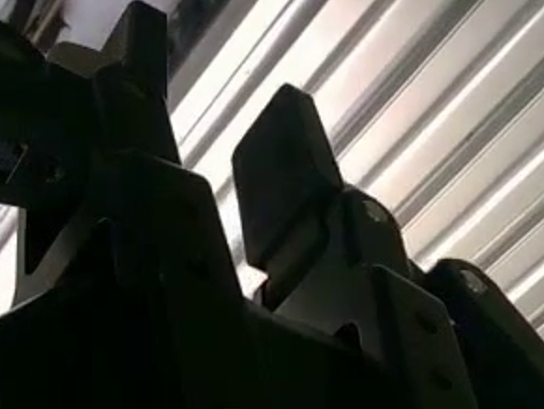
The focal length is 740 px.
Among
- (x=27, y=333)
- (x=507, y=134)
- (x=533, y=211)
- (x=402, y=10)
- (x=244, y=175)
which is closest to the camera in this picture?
(x=27, y=333)

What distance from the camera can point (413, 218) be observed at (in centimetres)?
27.8

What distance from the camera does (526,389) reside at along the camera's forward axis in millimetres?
104

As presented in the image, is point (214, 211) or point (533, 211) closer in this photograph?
point (214, 211)

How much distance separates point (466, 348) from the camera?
11.2 centimetres

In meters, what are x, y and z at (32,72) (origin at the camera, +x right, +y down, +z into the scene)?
(-0.035, -0.019, 0.104)

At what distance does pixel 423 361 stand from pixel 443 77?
16.9 centimetres

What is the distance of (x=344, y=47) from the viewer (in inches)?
9.22

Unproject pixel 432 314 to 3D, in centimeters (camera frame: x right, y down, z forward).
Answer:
(2.0, 1.4, 10.0)

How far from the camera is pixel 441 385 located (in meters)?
0.088

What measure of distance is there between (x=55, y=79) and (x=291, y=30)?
133 mm

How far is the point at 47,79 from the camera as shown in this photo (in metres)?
0.104

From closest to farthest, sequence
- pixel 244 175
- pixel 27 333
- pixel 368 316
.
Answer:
1. pixel 27 333
2. pixel 368 316
3. pixel 244 175

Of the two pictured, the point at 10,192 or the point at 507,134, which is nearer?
the point at 10,192

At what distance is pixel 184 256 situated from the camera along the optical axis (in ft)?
0.270

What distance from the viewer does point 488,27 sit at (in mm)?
235

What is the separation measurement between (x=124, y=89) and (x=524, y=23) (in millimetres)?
164

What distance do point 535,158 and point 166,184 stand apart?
0.669ft

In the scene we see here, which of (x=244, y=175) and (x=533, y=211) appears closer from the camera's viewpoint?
(x=244, y=175)

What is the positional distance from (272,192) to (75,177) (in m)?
0.045

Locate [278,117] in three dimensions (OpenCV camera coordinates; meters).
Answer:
(0.001, -0.017, 0.147)

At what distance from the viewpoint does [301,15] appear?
22.5cm

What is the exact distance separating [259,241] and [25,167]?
0.159 feet
